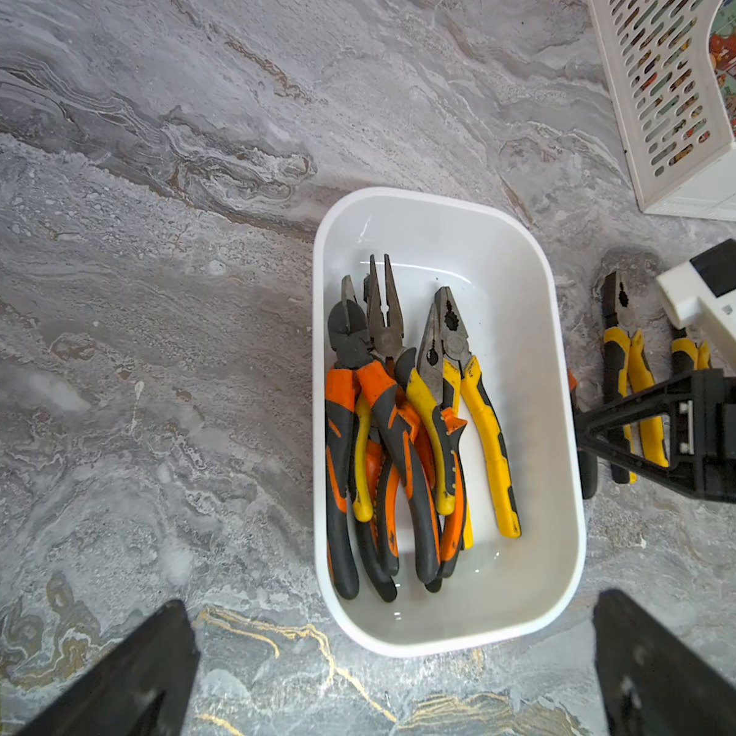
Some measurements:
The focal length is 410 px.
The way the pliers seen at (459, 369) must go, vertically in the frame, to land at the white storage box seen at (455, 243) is up.
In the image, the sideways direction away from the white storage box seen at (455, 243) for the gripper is left.
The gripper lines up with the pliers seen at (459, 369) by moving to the right.
